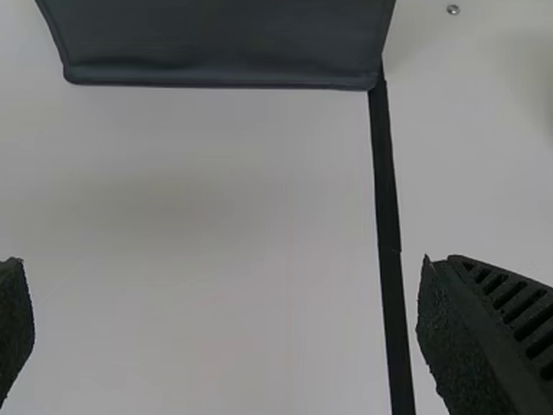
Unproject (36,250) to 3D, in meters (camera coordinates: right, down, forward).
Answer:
(-0.199, 0.035, 0.463)

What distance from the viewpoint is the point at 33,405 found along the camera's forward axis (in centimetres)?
40.6

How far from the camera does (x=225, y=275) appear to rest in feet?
1.499

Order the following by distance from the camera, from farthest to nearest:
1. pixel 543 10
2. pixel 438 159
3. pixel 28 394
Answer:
pixel 543 10 > pixel 438 159 > pixel 28 394

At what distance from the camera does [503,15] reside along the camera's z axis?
597mm

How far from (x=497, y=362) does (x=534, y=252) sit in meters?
0.434

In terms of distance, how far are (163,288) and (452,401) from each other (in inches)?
14.79

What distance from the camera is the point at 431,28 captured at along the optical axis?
0.585m

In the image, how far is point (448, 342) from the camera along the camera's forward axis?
3.91 inches

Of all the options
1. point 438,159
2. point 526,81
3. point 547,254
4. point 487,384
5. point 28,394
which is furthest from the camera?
point 526,81

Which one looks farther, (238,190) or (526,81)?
(526,81)

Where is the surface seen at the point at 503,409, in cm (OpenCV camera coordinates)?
(3.1, 2.8, 7.7)

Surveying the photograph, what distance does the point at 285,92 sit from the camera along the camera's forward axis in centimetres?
54.3

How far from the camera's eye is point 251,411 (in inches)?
16.10

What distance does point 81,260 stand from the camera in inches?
18.11

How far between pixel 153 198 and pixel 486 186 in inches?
11.46

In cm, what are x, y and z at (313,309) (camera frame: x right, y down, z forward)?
(2.9, 8.1, 44.7)

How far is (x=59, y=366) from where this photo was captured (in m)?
0.420

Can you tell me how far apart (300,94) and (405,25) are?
14.1cm

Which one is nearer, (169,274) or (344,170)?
(169,274)

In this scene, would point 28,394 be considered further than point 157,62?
No

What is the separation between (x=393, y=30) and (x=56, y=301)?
0.412 m
